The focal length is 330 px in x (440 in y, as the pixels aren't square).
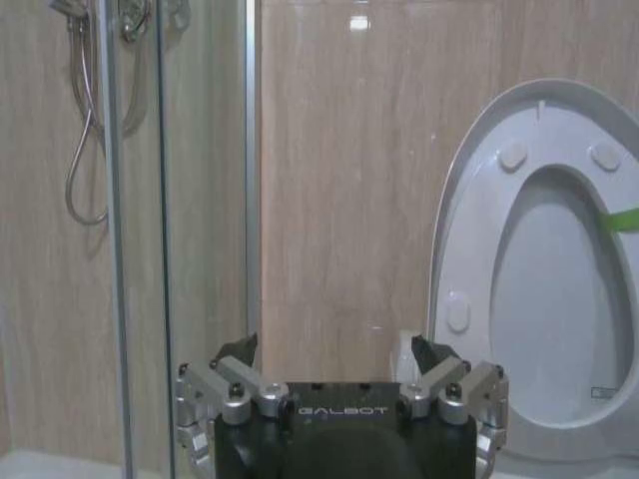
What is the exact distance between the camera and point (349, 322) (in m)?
0.890

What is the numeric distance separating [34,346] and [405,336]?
113.0 cm

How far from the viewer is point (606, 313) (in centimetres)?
51.3

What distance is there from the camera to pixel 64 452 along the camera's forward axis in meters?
1.029

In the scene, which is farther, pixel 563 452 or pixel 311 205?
pixel 311 205

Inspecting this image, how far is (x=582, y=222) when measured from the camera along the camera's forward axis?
528 millimetres

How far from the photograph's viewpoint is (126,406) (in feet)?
1.634

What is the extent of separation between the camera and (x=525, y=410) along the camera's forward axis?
562 millimetres

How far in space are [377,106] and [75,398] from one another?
112.7cm

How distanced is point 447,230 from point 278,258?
1.613ft

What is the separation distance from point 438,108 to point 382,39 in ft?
0.632

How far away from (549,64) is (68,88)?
1281 millimetres

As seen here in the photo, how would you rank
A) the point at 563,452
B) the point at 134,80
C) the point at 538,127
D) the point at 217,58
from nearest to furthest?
the point at 563,452, the point at 538,127, the point at 217,58, the point at 134,80

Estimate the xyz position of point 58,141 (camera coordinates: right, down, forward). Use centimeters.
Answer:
(-78.3, -23.1, 94.7)

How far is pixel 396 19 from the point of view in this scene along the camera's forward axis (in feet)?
2.659

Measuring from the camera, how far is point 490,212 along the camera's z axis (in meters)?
0.532

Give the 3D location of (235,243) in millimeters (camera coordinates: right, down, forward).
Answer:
(-235, -3, 855)

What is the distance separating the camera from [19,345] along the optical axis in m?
1.012

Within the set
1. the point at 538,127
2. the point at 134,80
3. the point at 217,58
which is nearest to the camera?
the point at 538,127

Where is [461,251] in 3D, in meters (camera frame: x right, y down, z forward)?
(0.225, 0.008, 0.528)

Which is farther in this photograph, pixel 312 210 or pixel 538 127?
pixel 312 210

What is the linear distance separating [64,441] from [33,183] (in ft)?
2.013
